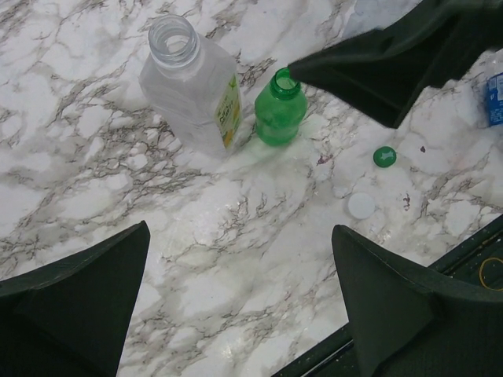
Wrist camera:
Query: If y counts upward from the bottom of the image, does max(y of the bottle located at (189, 82), y of the green cap located at (385, 156)) equal the y of the bottle located at (189, 82)?
A: no
B: yes
Result: B
Query: To shift a zoomed-in viewing window from the bottle located at (189, 82) over to the green cap located at (385, 156), would the window move left or right?
A: right
B: left
Result: A
Query: Suppose the bottle located at (189, 82) and the green cap located at (385, 156) were aligned directly in front of the lens, one behind the other. Which would hide the other, the green cap located at (385, 156) or the bottle located at (189, 82)?
A: the green cap
B: the bottle
Result: B
Query: If you kept only the pixel columns with index below width / 2, would the green cap located at (385, 156) still be visible?
A: no
B: yes
Result: A
